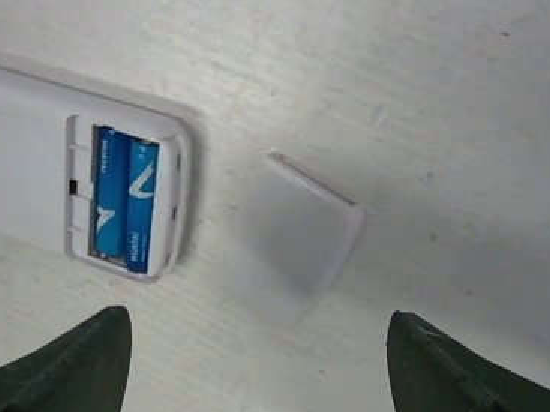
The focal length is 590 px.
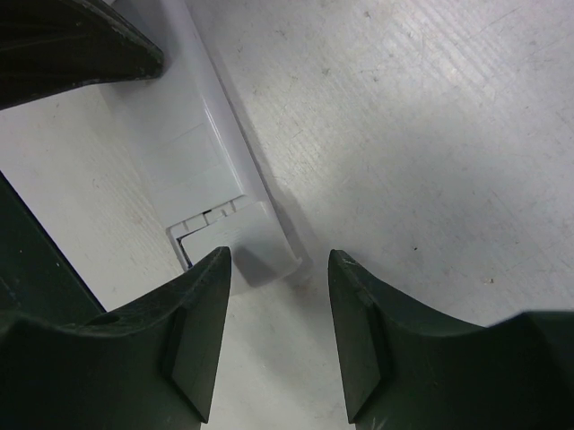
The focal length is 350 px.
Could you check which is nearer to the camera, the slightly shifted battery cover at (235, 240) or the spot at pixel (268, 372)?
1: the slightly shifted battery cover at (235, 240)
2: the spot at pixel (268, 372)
1
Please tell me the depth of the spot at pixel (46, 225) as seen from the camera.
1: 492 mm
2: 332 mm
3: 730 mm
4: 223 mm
4
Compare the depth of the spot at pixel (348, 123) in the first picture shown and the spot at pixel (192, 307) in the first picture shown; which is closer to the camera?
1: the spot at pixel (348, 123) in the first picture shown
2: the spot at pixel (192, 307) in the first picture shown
1
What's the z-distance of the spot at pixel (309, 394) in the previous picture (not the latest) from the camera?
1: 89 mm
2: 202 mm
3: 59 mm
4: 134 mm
2
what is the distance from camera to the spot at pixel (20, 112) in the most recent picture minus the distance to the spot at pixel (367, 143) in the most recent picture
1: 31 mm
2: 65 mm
2
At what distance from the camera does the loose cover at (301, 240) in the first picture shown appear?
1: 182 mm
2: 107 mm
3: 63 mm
1
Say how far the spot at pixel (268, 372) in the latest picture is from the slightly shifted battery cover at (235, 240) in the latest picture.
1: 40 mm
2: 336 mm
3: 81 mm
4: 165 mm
3
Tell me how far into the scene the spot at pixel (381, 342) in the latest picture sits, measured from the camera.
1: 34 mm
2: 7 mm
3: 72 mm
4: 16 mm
3
